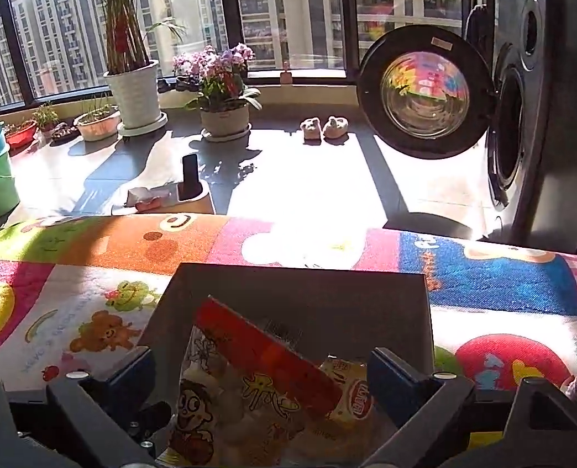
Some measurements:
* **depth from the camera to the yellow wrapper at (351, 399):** 0.247 meters
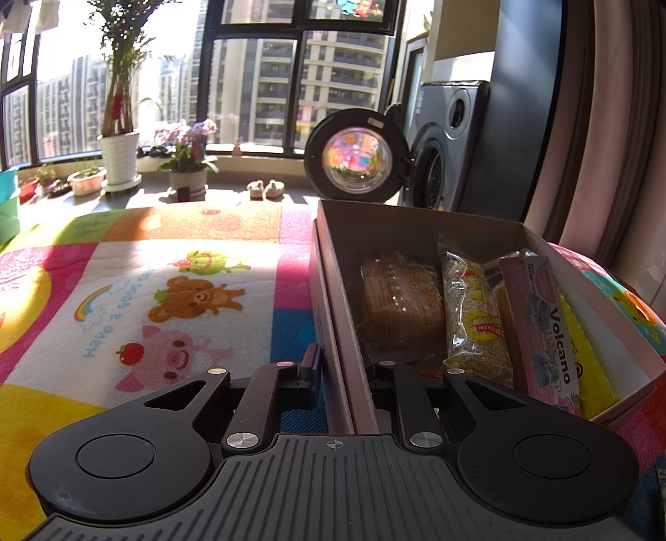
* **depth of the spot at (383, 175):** 1.371 meters
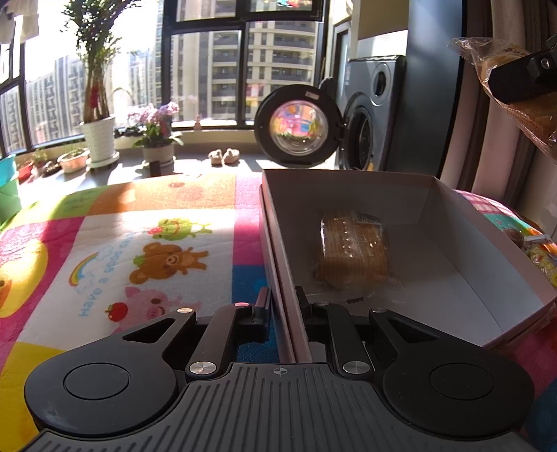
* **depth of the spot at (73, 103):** 2.299 meters
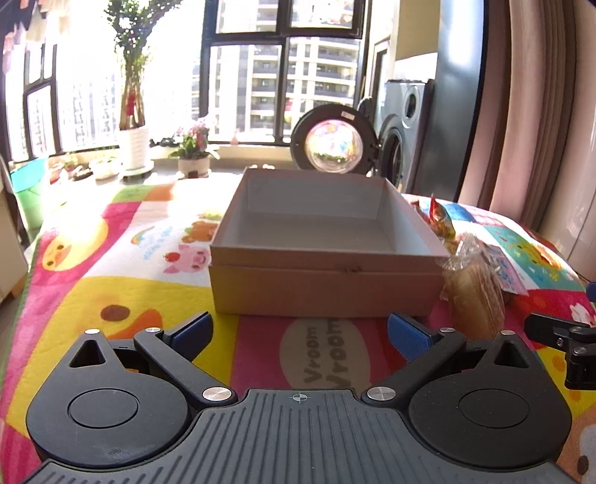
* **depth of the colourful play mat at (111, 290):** 0.222 meters
